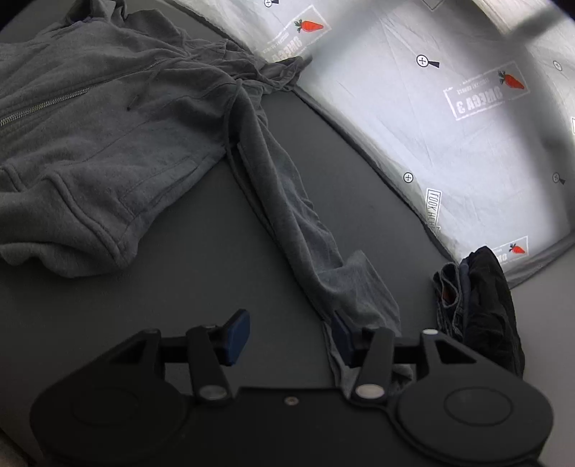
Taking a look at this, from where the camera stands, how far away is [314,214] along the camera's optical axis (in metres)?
0.366

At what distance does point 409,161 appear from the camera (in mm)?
632

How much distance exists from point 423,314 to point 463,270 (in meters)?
0.127

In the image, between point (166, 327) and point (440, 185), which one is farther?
point (440, 185)

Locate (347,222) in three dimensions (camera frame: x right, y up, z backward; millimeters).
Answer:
(90, 46, -442)

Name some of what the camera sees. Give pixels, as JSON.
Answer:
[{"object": "outstretched sleeve", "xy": [288, 186]}]

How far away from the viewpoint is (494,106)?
41.9cm

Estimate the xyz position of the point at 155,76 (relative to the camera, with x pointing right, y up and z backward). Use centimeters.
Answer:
(-17.4, 21.9, -25.4)

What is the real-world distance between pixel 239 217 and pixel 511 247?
83.2 centimetres

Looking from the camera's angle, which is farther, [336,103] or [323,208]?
[336,103]

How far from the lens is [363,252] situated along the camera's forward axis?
42.9 cm

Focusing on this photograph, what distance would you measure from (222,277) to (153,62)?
314 millimetres

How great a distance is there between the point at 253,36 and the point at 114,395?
766 mm

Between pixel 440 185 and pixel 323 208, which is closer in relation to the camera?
pixel 323 208

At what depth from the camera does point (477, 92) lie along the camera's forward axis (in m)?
0.418

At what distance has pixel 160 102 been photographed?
0.822ft

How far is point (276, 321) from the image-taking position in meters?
0.249

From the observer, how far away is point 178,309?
0.622 ft
